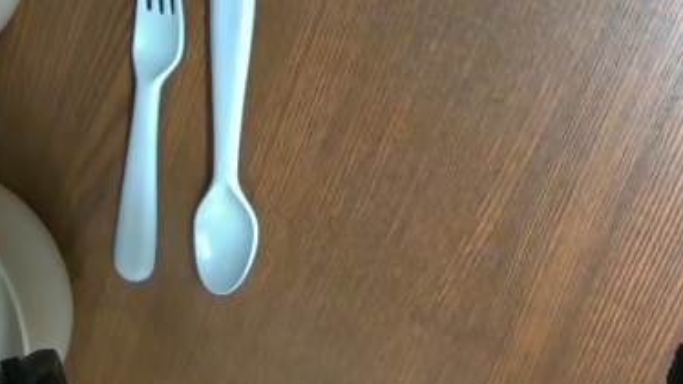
Q1. i need the depth for point (196,110)
Measure in centimetres.
A1. About 29.6 centimetres.

Q2. How far from the camera would you say point (172,150) is (centimetres)?
A2. About 30.2 centimetres.

Q3. i need the depth for point (506,127)
Measure in centimetres.
A3. About 27.6 centimetres.

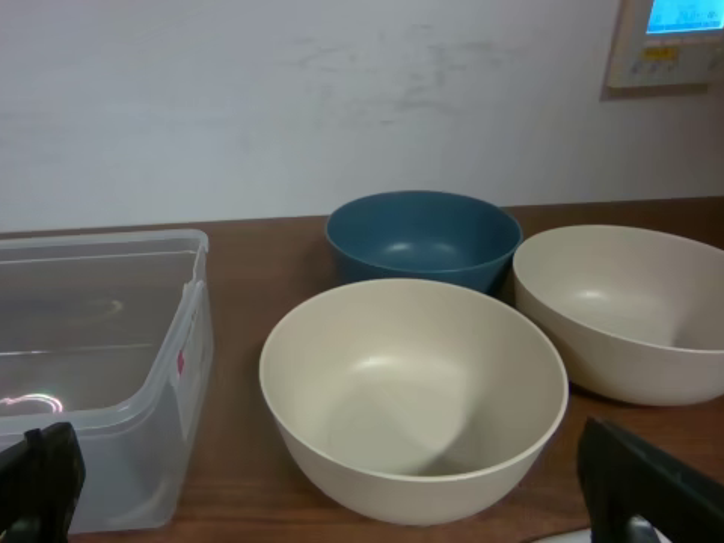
Q4. i need the depth for point (29,42)
Measure in centimetres.
A4. About 49.6 centimetres.

Q5. How far from the camera would you say point (671,202) is (centimetres)?
A5. About 67.6 centimetres.

Q6. i need the depth for point (46,380)
Measure in centimetres.
A6. About 35.2 centimetres.

